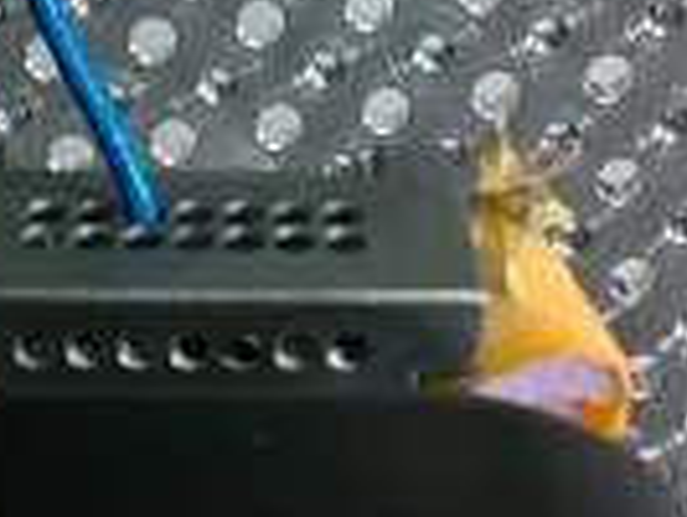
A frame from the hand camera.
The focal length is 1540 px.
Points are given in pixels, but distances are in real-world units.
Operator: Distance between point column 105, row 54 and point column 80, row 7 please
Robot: 1 cm
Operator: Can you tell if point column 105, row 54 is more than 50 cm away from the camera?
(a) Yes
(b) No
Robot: (b) No
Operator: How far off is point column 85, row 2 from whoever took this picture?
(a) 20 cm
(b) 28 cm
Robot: (b) 28 cm
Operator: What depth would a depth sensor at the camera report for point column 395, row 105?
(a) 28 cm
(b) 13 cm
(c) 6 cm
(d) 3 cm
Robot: (a) 28 cm
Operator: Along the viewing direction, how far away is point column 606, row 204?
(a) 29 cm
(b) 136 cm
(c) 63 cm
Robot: (a) 29 cm
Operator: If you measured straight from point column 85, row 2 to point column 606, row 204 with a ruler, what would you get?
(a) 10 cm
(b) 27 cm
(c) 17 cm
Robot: (a) 10 cm
